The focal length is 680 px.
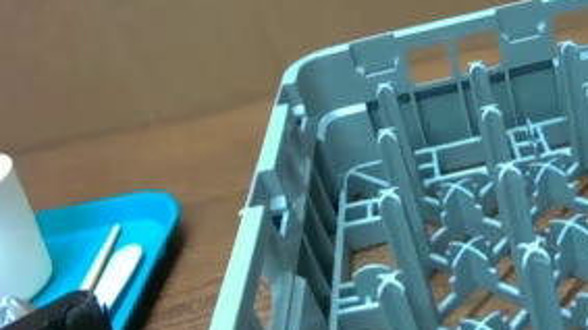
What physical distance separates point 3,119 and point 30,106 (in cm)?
3.3

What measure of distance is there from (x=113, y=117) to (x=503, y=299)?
475mm

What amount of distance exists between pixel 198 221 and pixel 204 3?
0.216m

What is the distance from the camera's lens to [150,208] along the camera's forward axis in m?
0.512

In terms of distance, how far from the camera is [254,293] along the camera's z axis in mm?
264

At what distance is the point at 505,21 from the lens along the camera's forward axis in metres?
0.396

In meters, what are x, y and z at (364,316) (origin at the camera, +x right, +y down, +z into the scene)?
(0.036, 0.074, 0.341)

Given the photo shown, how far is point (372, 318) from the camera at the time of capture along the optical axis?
1.122 ft

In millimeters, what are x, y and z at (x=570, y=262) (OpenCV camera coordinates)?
(138, 50, 327)

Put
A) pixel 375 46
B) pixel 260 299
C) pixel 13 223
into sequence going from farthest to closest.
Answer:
1. pixel 13 223
2. pixel 375 46
3. pixel 260 299

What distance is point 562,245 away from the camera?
0.322 metres

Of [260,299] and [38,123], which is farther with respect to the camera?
[38,123]

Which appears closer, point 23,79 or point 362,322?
point 362,322

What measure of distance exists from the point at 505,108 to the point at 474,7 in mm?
186

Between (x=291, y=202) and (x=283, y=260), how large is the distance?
39 millimetres

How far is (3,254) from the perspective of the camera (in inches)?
18.53

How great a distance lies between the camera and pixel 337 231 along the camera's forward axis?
1.299ft

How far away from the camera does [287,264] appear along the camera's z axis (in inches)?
12.28

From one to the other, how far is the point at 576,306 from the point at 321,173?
6.83 inches

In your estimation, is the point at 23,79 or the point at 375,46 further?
the point at 23,79

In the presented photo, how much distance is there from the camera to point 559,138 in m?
0.420

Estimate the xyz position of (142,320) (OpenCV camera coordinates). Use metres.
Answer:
(-0.085, 0.090, 0.434)

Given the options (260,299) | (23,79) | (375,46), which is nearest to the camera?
(260,299)
